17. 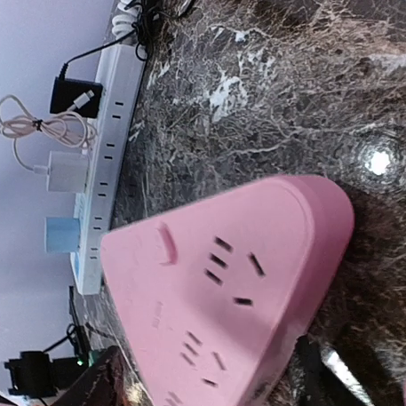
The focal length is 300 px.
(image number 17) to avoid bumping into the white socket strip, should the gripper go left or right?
right
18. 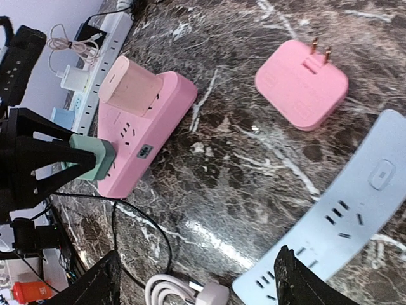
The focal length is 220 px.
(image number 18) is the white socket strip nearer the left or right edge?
right
